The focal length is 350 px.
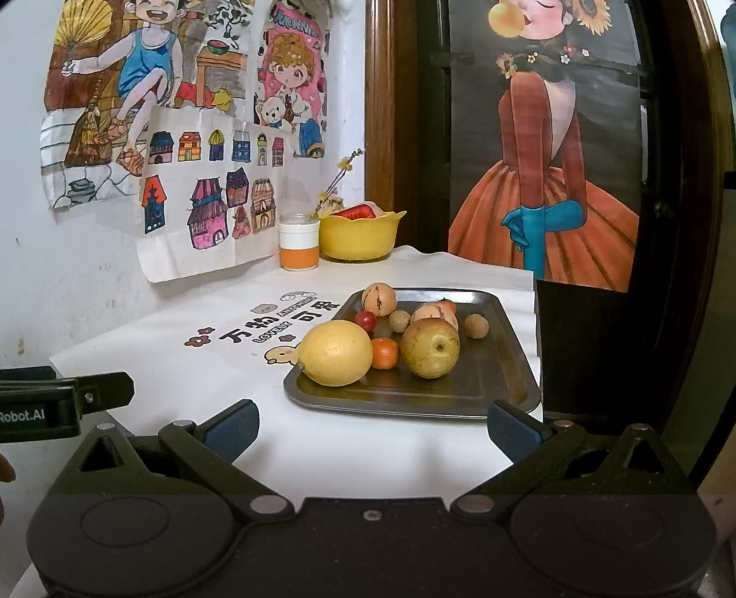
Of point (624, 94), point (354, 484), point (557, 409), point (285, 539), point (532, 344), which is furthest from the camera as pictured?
point (557, 409)

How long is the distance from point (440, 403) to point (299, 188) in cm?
60.6

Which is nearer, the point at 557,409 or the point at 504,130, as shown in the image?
the point at 504,130

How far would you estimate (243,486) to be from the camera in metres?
0.059

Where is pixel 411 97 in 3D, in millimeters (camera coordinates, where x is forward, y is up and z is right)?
(886, 578, 122)

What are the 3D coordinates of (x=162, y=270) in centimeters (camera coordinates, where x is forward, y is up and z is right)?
(43.6, 4.3, -28.8)

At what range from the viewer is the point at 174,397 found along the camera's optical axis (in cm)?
26.2

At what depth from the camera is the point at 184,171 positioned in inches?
17.71

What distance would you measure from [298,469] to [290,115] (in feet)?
2.235

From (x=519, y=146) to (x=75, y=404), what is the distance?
1070 mm

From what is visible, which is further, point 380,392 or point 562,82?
point 562,82

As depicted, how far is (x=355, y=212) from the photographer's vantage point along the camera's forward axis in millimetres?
719

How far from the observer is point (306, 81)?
673mm

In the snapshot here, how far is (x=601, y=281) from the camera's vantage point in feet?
2.952

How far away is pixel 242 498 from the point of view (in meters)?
0.054

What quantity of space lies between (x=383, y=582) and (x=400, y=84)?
0.985m

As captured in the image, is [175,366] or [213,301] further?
[213,301]

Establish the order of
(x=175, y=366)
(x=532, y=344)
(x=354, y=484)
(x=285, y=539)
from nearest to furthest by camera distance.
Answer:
(x=285, y=539), (x=354, y=484), (x=175, y=366), (x=532, y=344)

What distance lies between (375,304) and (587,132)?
2.844 feet

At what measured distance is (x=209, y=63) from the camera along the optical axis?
1.426 ft

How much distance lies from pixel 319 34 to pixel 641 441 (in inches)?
36.16

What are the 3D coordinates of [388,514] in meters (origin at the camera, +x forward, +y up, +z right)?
(0.052, -0.036, 0.003)

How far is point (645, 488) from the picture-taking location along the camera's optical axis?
0.045 meters
